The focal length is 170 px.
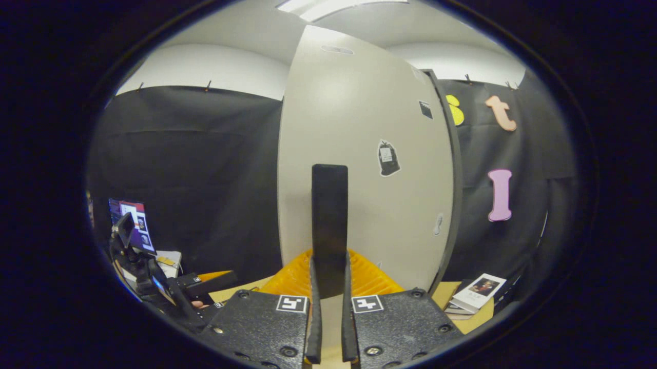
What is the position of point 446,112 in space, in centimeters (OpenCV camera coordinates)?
(27.4, -20.3, 27.5)

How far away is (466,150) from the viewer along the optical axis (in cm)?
61.2

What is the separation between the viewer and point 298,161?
0.145m

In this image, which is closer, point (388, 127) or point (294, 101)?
point (294, 101)

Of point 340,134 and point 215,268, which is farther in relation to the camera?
point 215,268

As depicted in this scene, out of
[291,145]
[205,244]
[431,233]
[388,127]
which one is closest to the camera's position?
[291,145]

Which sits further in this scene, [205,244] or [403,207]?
[205,244]

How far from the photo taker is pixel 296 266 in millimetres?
109

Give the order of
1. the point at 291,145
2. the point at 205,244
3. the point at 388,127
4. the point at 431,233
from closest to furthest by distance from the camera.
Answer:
1. the point at 291,145
2. the point at 388,127
3. the point at 431,233
4. the point at 205,244

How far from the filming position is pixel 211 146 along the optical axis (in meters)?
0.535

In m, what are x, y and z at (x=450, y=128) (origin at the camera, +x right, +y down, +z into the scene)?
(0.272, -0.154, 0.275)

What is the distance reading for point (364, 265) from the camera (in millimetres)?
109

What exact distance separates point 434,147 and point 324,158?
22.0 centimetres

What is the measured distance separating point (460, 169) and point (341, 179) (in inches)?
12.50

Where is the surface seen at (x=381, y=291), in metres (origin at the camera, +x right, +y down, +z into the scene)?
(0.029, 0.067, 0.073)

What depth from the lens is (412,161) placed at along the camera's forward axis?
0.216 meters

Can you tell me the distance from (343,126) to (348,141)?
20mm

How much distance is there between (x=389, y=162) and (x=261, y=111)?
0.615 meters

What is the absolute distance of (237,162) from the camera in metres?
0.559

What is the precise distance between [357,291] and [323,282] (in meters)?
0.058

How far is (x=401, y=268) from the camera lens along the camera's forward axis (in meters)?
0.215

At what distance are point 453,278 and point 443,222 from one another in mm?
737

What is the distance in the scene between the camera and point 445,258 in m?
0.288
